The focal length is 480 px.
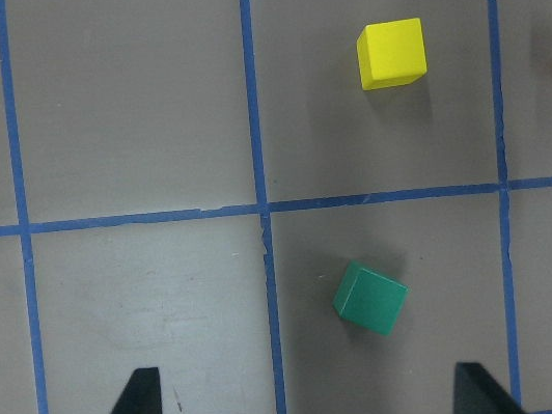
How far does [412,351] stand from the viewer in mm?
492

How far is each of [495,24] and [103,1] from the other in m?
0.39

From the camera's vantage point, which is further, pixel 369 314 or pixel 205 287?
pixel 205 287

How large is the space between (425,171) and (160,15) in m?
0.30

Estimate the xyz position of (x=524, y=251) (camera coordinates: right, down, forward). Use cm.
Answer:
(25.1, 4.5, 49.1)

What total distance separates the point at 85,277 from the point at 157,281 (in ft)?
0.23

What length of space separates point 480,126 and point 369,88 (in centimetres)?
11.8

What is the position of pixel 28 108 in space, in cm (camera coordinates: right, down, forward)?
(-24.3, -9.7, 46.7)

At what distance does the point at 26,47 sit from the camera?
465mm

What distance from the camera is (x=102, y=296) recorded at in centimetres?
47.9

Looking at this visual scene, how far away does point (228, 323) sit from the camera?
1.588ft

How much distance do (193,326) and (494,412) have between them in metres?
0.39

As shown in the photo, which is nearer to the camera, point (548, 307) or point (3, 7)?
point (3, 7)

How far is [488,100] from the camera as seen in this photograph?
0.48m

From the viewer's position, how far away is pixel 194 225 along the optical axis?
0.48 metres

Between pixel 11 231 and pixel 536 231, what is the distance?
52.5 cm

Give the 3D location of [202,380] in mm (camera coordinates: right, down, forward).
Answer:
(-74, 175, 486)

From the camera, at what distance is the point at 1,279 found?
1.557 ft

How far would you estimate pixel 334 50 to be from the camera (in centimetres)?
47.5

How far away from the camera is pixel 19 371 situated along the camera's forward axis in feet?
1.57

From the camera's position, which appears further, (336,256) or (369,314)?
(336,256)
